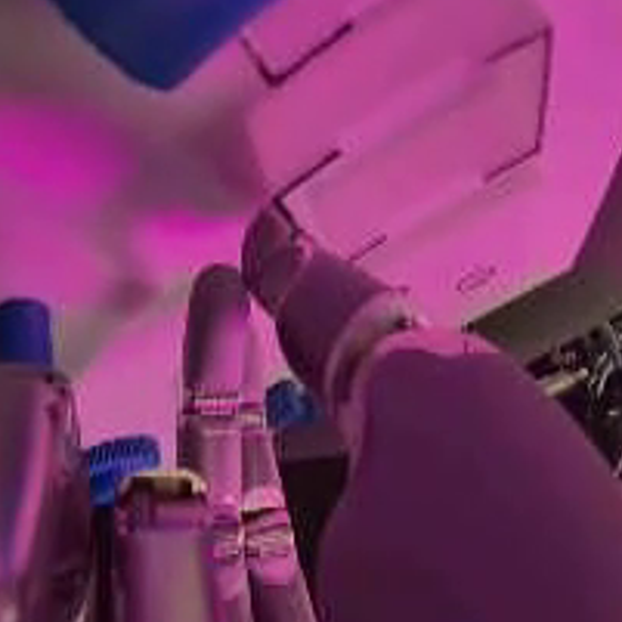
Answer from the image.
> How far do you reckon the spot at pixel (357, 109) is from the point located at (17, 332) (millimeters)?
88mm
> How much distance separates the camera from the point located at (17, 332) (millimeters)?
87mm
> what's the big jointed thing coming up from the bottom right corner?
robot hand's thumb
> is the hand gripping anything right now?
No object is visible in its grip.
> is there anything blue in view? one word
Yes
